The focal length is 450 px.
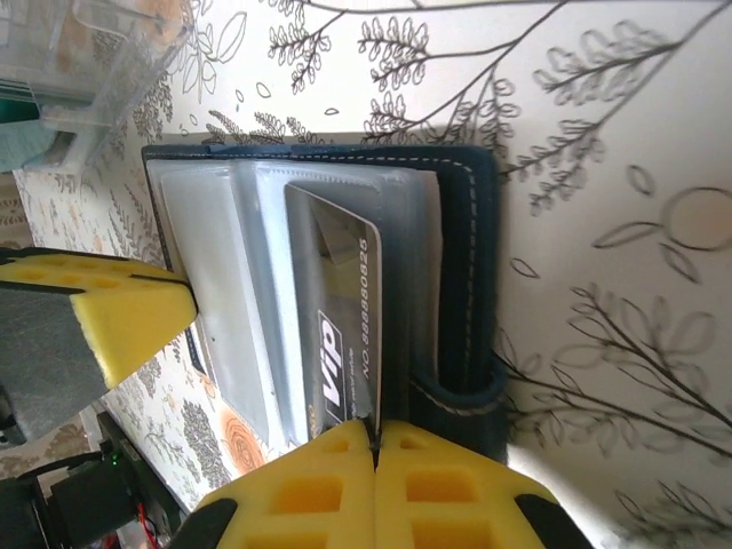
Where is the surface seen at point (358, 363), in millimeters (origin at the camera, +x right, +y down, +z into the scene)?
(-2, 20, 100)

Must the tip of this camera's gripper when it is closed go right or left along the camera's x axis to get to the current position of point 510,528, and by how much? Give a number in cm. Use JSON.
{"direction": "right", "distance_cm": 1.7}

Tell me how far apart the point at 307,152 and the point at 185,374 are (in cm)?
17.6

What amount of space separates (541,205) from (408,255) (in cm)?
2.6

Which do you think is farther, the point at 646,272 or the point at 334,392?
the point at 334,392

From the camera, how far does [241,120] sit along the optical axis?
0.442ft

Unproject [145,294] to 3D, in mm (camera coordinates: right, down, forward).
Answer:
(-79, 7, 157)

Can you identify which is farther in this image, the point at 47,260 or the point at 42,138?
the point at 42,138

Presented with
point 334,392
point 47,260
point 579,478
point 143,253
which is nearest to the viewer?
point 579,478

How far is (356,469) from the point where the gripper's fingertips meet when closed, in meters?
0.023

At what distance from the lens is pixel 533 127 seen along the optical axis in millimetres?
73

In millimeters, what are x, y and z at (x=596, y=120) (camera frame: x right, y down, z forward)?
(34, -23, 66)

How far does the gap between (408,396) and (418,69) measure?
0.067 metres

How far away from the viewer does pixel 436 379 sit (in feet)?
0.312

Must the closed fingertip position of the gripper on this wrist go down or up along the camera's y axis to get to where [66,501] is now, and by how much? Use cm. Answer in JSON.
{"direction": "down", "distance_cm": 15.6}

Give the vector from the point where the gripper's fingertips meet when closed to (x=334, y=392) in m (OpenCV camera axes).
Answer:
(-0.010, -0.005, 0.020)

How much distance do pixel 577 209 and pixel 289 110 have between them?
78 millimetres

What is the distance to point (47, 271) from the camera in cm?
15.8

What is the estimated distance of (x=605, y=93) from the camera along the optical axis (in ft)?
0.210

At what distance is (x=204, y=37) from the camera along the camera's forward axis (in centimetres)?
13.8

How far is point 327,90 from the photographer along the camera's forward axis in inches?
4.14

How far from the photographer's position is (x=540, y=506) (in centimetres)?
5.9

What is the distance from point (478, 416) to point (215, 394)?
16.3 centimetres

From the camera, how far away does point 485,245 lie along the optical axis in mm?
82

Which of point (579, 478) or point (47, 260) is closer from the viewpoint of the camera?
point (579, 478)

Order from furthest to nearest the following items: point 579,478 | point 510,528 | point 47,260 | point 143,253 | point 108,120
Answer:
point 143,253, point 108,120, point 47,260, point 579,478, point 510,528

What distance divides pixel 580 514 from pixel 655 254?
0.053 meters
